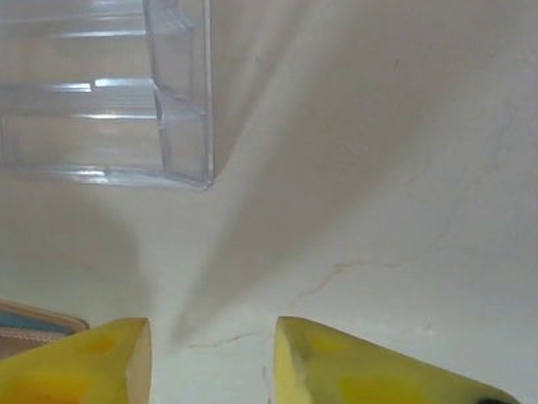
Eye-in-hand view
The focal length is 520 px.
What about the holder near column 9, row 323, within 29 cm of the jaw tips? Return JSON.
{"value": true}

